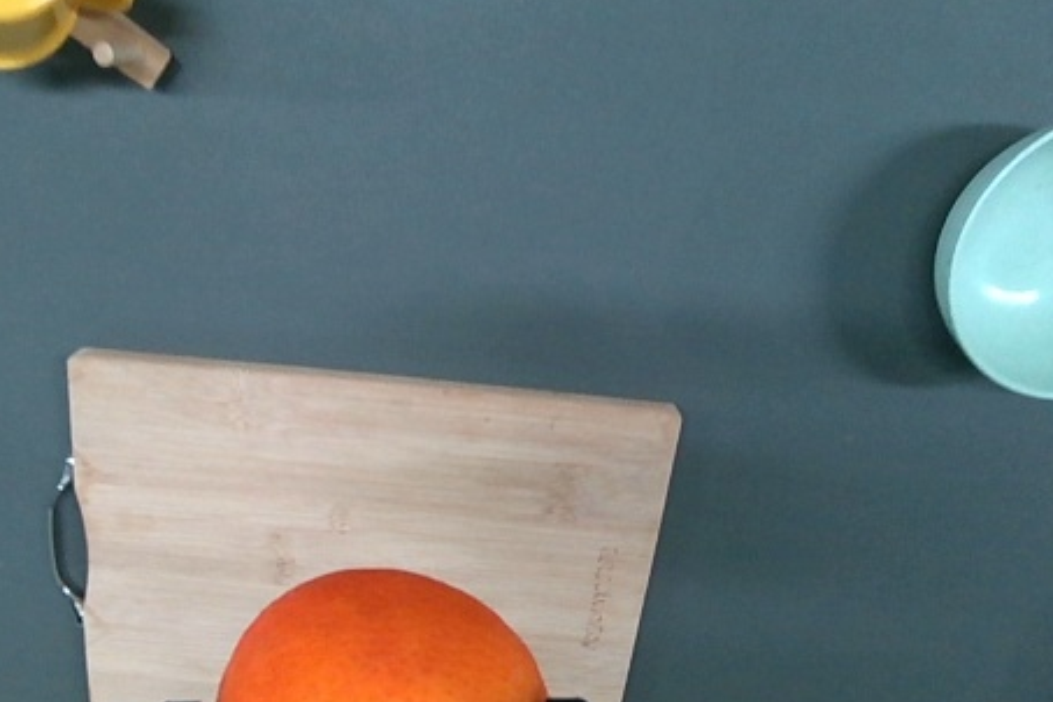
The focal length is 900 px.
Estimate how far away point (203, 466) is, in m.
0.50
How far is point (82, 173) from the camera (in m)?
0.46
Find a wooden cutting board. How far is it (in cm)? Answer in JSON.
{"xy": [231, 482], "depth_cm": 50.3}
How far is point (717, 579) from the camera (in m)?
0.54
